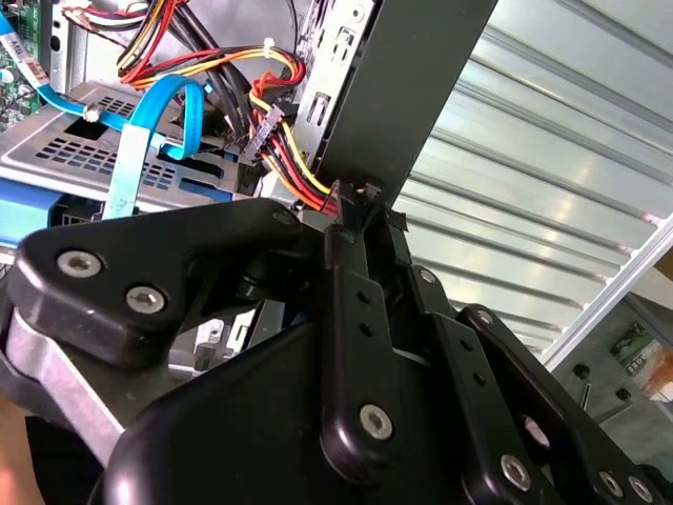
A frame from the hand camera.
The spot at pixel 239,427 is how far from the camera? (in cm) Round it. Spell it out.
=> six centimetres
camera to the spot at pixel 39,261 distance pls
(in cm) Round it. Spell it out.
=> six centimetres
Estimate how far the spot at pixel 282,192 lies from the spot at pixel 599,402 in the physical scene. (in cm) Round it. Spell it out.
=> three hundred three centimetres
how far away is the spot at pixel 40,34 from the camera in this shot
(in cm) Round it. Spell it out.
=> twenty-five centimetres
